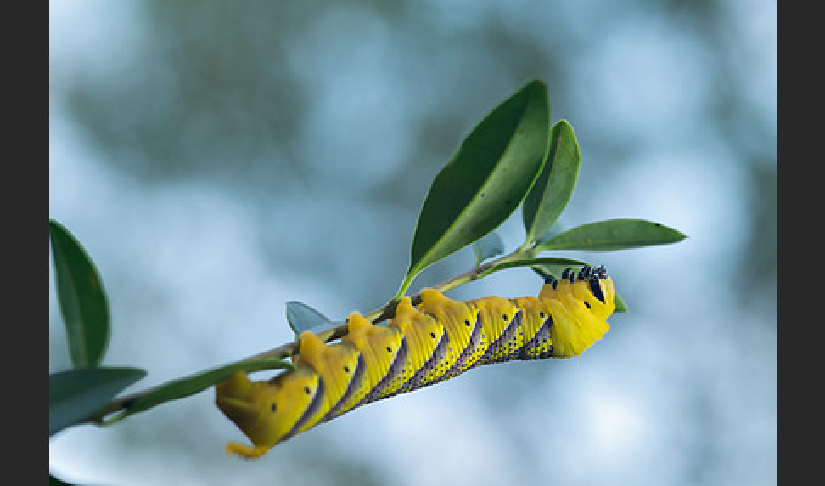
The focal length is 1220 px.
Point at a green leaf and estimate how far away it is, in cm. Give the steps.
Location: (482, 179)
Opposite edges: (398, 294), (545, 87)
Size in pixels = sqrt((545 - 398)**2 + (294 - 87)**2) = 254 px
True size ~ 6.0 cm
Distance from the camera = focal length * true size / size in pixels = 1220 * 6.0 / 254 = 28.8 cm
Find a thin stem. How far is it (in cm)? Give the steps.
Location: (372, 315)
Opposite edges: (90, 420), (532, 254)
Size in pixels = sqrt((532 - 90)**2 + (420 - 254)**2) = 472 px
True size ~ 12.4 cm
Distance from the camera = focal length * true size / size in pixels = 1220 * 12.4 / 472 = 32.1 cm
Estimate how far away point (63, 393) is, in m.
0.25
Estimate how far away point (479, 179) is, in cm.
28.8
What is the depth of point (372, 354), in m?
0.35
